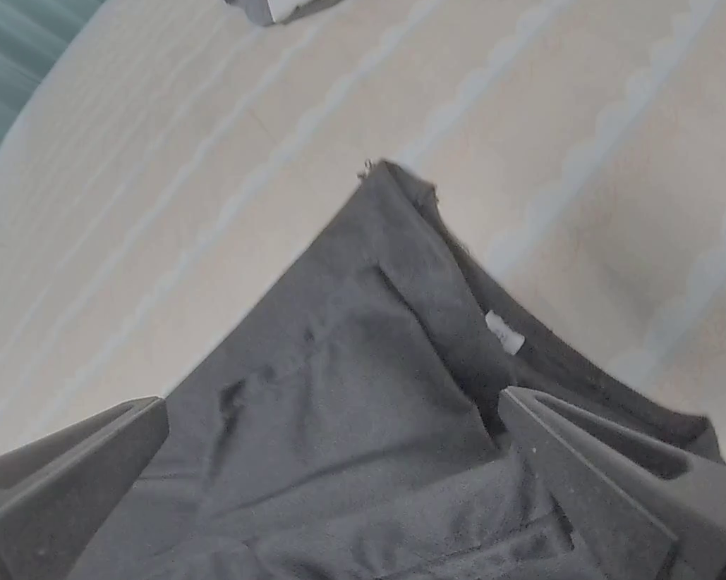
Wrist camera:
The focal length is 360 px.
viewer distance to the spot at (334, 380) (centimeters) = 18.8
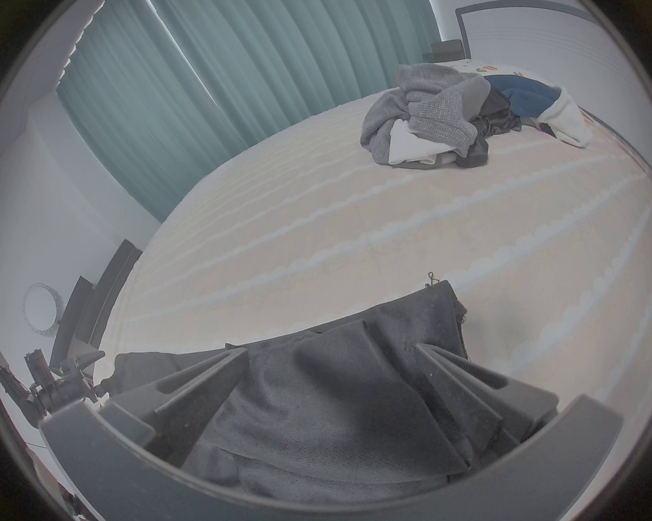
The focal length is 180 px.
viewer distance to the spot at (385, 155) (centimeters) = 25.0
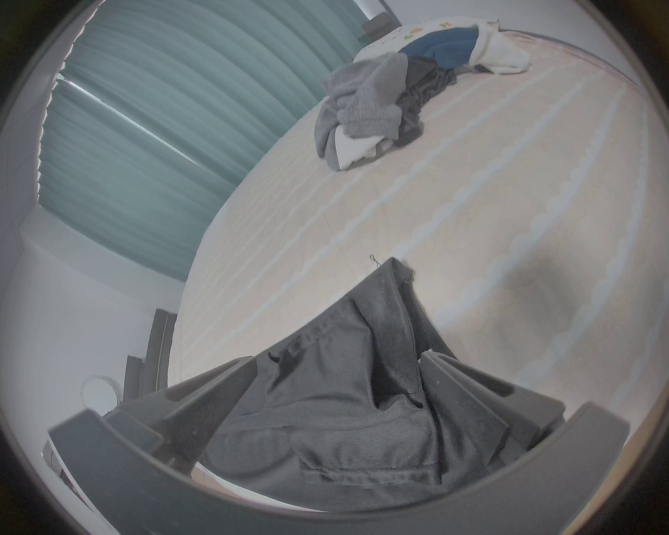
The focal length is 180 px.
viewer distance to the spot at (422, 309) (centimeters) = 14.4
